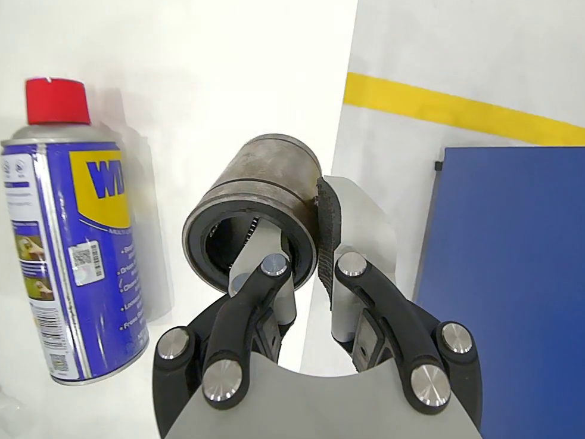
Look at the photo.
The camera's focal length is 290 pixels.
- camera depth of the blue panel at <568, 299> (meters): 0.46
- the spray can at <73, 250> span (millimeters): 186
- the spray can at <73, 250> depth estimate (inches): 6
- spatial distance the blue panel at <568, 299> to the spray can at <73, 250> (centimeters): 64
